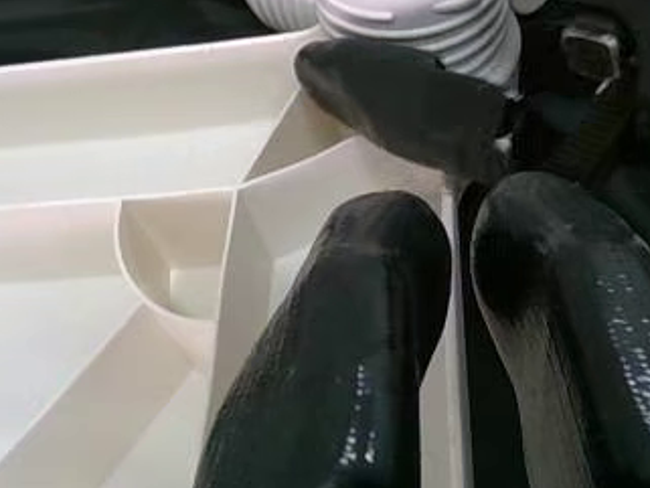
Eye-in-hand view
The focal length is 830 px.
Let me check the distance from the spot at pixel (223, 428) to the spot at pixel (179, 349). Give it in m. 0.139 m
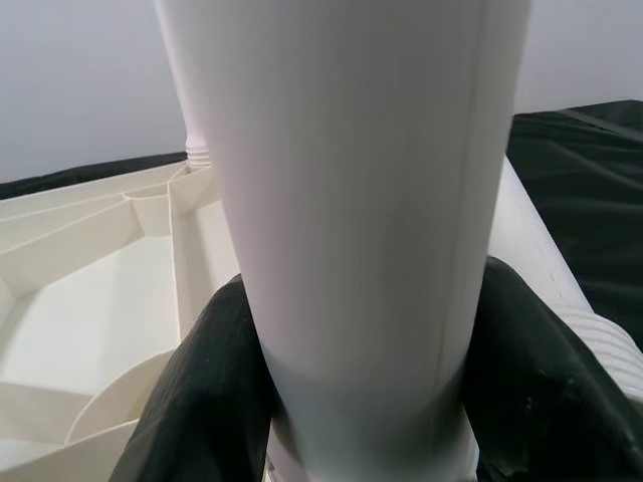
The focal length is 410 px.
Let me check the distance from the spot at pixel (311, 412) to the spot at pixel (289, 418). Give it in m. 0.006 m
